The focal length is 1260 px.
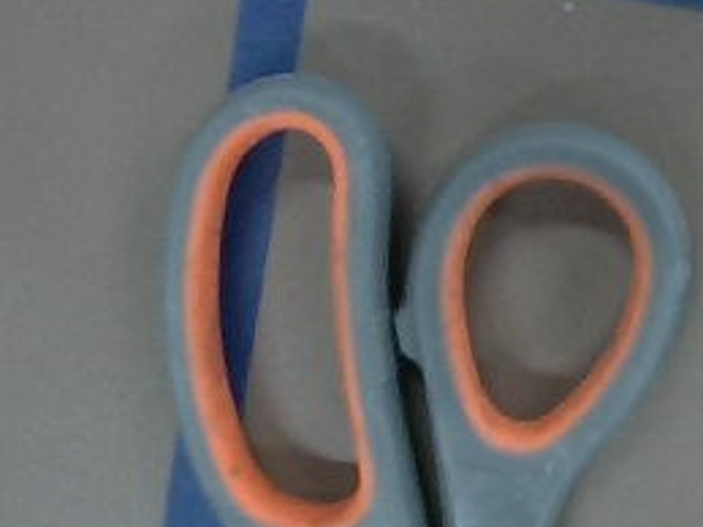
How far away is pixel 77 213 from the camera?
20.2 cm

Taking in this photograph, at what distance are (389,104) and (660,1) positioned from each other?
4.3cm

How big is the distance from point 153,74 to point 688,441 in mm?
99

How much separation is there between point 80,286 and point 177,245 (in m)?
0.023

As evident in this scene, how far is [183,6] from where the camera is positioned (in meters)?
0.194

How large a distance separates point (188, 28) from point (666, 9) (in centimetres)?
7.2

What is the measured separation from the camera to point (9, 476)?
21.0 centimetres

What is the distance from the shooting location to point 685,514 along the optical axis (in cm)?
19.2

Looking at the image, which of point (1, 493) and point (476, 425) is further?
point (1, 493)

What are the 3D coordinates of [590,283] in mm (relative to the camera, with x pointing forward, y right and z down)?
(188, 36, 3)

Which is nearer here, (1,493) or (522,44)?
(522,44)

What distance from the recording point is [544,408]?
19.2 cm

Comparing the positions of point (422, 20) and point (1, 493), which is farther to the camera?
point (1, 493)

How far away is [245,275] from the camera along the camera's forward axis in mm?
197

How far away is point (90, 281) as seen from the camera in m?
0.203

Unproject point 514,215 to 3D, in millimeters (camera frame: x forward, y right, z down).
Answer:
(188, 24, -7)

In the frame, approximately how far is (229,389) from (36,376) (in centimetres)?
3.2

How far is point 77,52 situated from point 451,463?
84mm

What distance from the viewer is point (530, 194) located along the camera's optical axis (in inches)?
7.37

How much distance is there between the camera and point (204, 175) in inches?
7.34

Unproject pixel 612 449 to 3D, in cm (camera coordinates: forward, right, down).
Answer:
(19.2, 4.0, 2.9)
